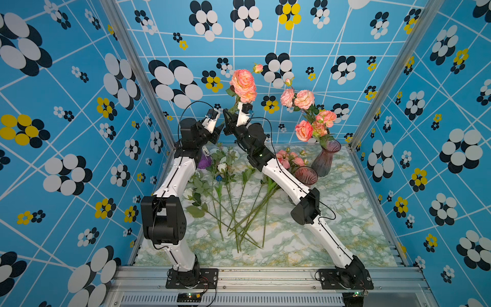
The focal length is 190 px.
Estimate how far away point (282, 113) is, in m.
1.10
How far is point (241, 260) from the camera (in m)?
0.80
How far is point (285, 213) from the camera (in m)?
0.94
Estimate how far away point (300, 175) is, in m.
0.85
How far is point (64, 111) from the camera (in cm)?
54.9
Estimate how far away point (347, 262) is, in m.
0.65
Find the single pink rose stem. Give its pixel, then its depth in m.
(304, 130), 0.683 m
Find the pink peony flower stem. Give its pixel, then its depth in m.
(302, 100), 0.749 m
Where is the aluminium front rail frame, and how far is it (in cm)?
(142, 287), 74.8 cm
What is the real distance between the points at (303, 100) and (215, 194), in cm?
62.8
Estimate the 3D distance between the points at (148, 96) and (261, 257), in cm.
94.8
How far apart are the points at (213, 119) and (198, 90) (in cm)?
37.3
